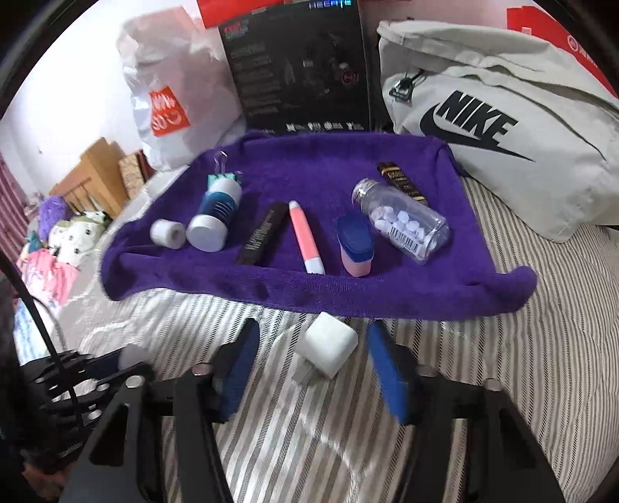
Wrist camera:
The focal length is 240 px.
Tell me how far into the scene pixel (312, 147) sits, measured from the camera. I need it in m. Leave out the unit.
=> 0.27
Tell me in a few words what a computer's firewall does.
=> Blocks unwanted network traffic
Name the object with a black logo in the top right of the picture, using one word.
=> Bag
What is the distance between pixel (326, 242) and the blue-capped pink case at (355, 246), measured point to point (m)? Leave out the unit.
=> 0.05
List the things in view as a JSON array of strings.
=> ["white cube", "gripper with blue fingertips", "purple towel", "clear bottle of white pellets", "white bottle with a blue label", "small white cylindrical object", "black tube", "pink and white tube", "blue-capped pink container", "black and gold item", "white plastic bag", "black box", "Nike bag", "striped cloth"]
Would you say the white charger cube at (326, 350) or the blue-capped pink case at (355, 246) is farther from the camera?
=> blue-capped pink case
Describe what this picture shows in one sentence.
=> A robot gripper with blue fingertips is positioned around a small white cube on a striped cloth, in front of a purple towel holding small bottles and other items, with bags and a black box behind.
